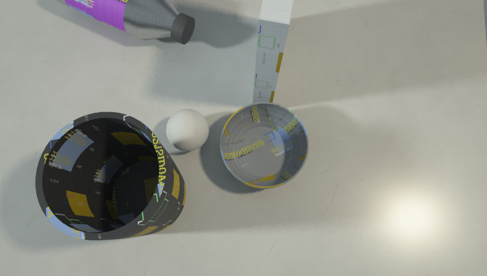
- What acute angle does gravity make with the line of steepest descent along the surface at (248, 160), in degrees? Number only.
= 90
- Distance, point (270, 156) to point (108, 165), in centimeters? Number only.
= 16
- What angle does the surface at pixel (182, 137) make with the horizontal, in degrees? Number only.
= 35
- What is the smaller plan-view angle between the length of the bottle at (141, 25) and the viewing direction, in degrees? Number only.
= 65
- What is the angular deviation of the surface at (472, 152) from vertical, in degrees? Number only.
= 90
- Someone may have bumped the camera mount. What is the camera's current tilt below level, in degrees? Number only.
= 75
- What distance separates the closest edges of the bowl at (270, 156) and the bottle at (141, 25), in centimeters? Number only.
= 10
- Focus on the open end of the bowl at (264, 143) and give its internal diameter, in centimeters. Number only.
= 8
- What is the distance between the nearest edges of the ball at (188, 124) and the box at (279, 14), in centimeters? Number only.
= 5
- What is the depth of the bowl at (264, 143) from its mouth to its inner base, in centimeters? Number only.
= 3
